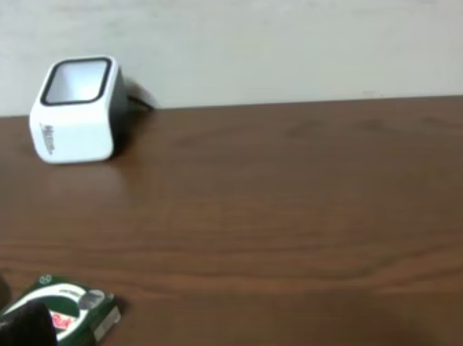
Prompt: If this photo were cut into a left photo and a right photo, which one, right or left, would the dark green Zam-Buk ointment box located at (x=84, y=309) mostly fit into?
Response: left

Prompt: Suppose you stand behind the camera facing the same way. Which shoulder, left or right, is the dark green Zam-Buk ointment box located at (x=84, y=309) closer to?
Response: left

